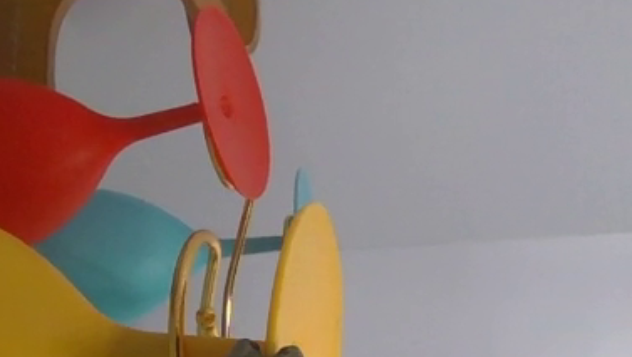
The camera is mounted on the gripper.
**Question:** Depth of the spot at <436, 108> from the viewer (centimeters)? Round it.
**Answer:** The estimated depth of the spot at <436, 108> from the camera is 73 centimeters.

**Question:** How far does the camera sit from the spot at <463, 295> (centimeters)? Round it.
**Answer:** Measured from the camera, the spot at <463, 295> is 100 centimeters away.

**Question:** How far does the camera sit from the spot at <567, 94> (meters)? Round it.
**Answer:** Relative to the camera, the spot at <567, 94> sits at a depth of 0.72 meters.

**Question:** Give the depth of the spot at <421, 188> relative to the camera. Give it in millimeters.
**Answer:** The depth of the spot at <421, 188> is 883 millimeters.

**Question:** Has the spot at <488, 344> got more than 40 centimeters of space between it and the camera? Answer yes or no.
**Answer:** Yes.

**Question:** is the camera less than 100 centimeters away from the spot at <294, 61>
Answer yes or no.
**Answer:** Yes.

